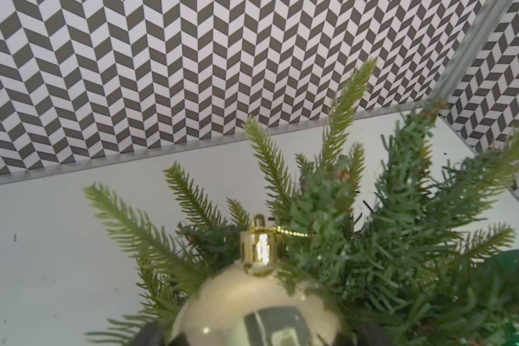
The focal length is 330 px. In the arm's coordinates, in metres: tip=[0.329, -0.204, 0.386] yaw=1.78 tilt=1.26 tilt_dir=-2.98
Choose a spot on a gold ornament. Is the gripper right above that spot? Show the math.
Gold ornament: at (260, 345)
Going straight down, the gripper lands at: (239, 332)
Gap right in the image ≈ 0.003 m
Gap up in the image ≈ -0.008 m
Image right, in the arm's axes = (cos(yaw), sin(yaw)) = (cos(1.78), sin(1.78)) = (-0.208, 0.978)
Image up, in the arm's axes = (-sin(yaw), cos(yaw)) = (-0.978, -0.208)
Move = gap right × image right + gap up × image up = 0.003 × (-0.208, 0.978) + (-0.008) × (-0.978, -0.208) = (0.007, 0.005) m
Goal = tip + move = (0.329, -0.204) + (0.007, 0.005) = (0.336, -0.199) m
Distance to move = √(0.007² + 0.005²) = 0.009 m
Lined up (within 0.02 m)? 0.009 < 0.02, so yes
